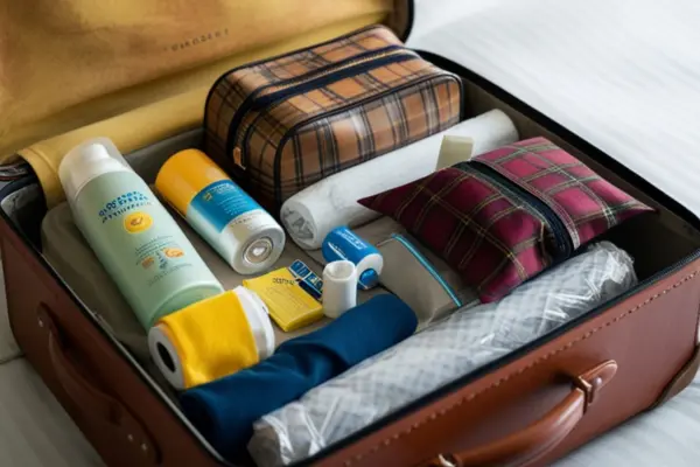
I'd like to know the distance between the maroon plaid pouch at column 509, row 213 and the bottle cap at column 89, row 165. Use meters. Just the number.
0.357
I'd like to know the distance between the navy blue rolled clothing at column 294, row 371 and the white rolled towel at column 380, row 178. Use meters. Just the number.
0.258
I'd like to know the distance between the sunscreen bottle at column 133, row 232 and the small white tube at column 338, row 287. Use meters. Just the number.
0.176
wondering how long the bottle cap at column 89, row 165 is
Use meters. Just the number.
0.054
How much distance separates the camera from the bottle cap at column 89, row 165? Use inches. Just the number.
52.6
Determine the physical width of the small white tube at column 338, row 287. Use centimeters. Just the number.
2.6
